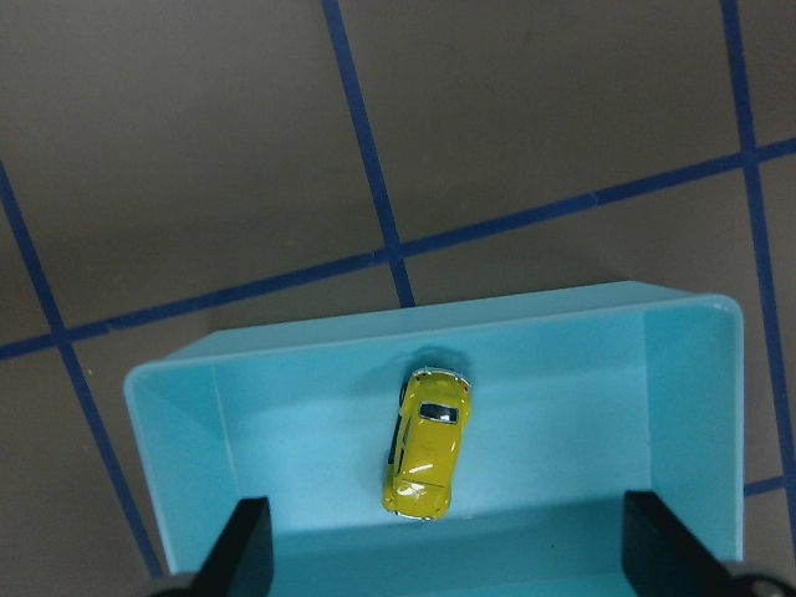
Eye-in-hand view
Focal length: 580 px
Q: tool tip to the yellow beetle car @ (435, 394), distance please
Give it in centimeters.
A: 20.4 cm
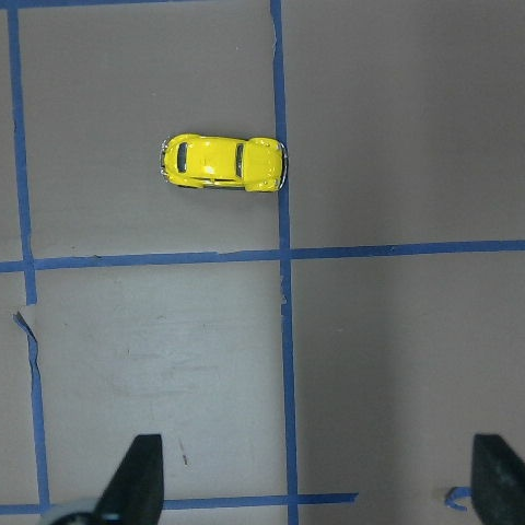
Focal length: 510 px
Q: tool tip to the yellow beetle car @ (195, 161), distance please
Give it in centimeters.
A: 32.5 cm
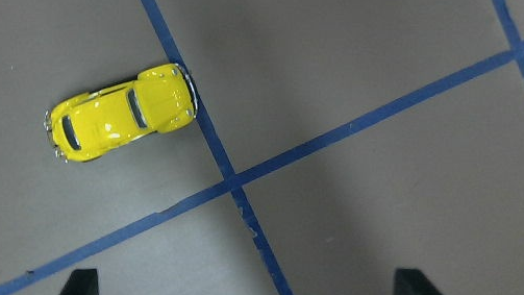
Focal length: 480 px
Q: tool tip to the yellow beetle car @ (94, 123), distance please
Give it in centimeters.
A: 20.2 cm
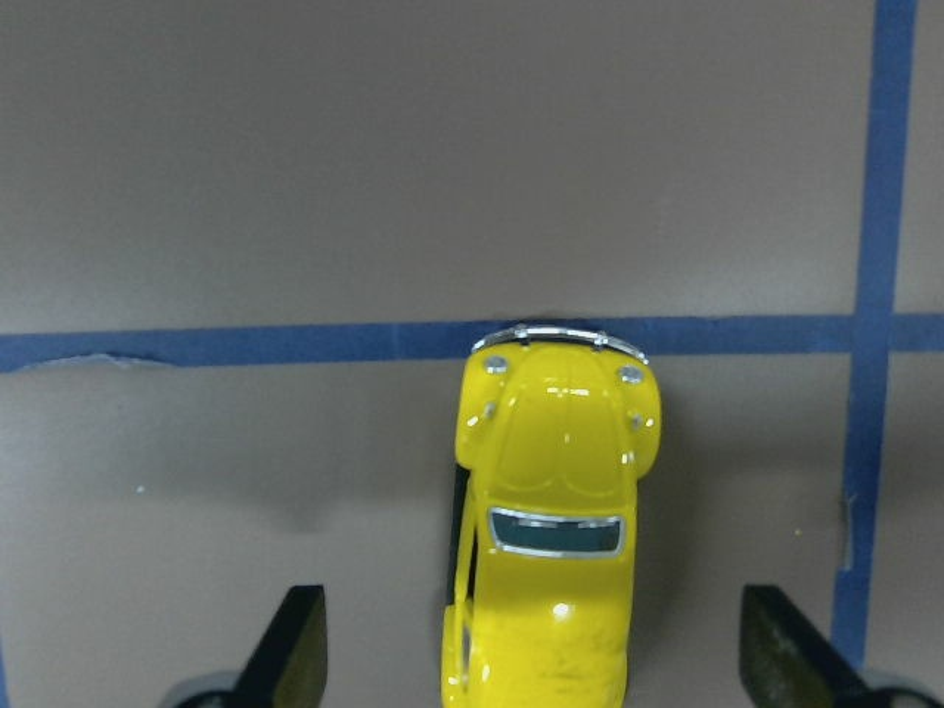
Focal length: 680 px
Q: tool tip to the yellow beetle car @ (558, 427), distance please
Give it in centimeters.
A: 4.4 cm
